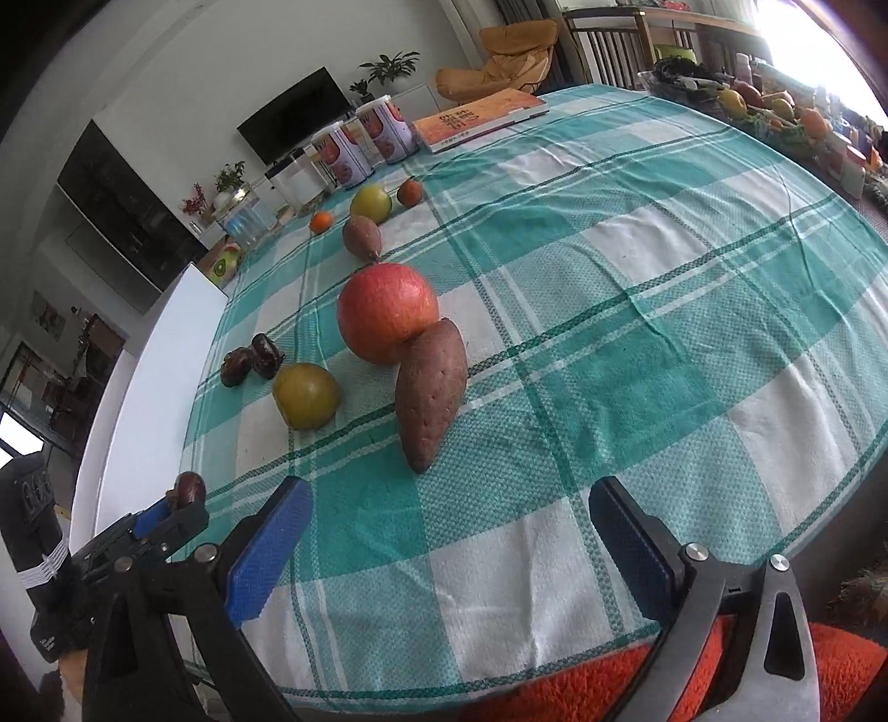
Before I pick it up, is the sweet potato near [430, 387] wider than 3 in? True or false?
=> False.
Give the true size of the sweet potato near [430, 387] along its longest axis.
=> 8.5 cm.
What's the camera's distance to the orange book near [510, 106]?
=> 41.3 cm.
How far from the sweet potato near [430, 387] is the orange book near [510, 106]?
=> 51.6 cm.
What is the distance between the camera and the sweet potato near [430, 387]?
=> 18.0 cm.
